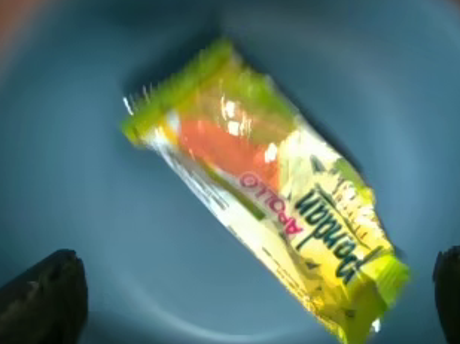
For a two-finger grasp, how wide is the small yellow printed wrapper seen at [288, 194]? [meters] The small yellow printed wrapper seen at [288, 194]: about 0.051 metres.
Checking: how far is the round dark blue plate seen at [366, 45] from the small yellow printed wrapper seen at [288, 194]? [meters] About 0.069 metres.
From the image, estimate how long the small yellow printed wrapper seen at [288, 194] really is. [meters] It's 0.126 metres long.
